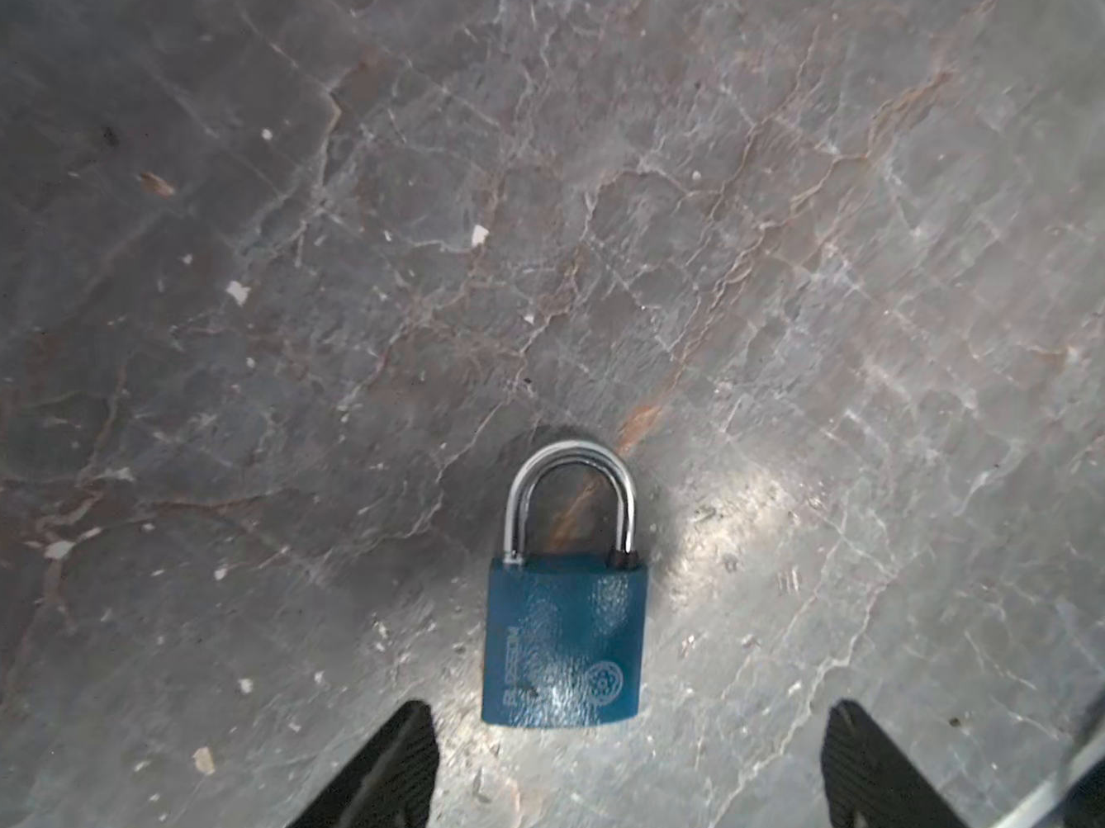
Is the padlock under 2 centimetres across? Answer yes or no.
Answer:
No.
Tell me whether the silver shackle needs to go down or up in the image to reach the padlock.
Answer:
Down.
